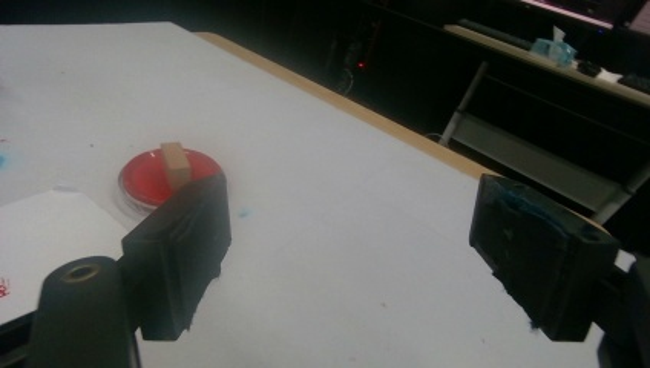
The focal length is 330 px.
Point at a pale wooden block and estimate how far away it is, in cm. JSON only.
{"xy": [175, 163], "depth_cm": 24.8}
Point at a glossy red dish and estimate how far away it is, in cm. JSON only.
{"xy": [154, 180], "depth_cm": 26.2}
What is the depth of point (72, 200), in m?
0.24
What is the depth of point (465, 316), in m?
0.25
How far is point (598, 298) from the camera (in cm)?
6.4
